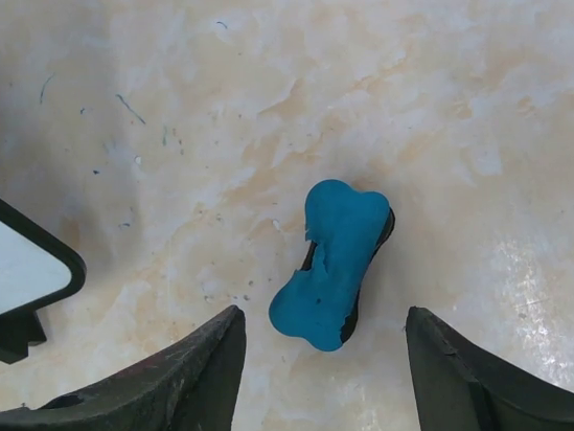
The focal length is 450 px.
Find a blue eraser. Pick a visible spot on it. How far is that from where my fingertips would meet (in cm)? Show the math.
Where the fingertips would meet: pixel (328, 316), depth ≈ 14.9 cm
Blue eraser: pixel (350, 217), depth ≈ 19.7 cm
Ahead = object depth - fingertip depth = 19.7 - 14.9 = 4.8 cm
Right of the fingertips ≈ 0.9 cm
Down from the fingertips ≈ -3.7 cm
Total distance = √(ahead² + right² + down²) = √(4.8² + 0.9² + (-3.7)²) = 6.1 cm
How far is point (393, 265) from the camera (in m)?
0.22
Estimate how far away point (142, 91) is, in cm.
24.3
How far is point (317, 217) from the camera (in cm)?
19.9
